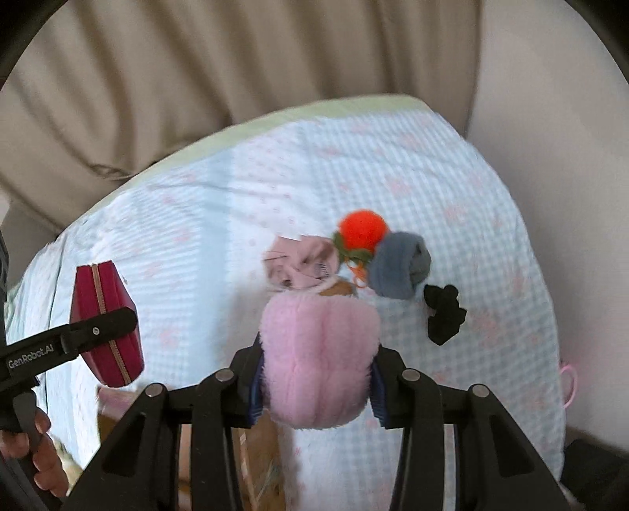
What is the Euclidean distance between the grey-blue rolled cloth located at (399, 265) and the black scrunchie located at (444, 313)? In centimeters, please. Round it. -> Roughly 9 cm.
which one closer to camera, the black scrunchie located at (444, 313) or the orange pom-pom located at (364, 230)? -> The black scrunchie.
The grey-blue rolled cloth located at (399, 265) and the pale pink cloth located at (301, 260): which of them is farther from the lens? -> The pale pink cloth.
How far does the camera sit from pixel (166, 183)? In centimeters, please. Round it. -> Roughly 56 cm.
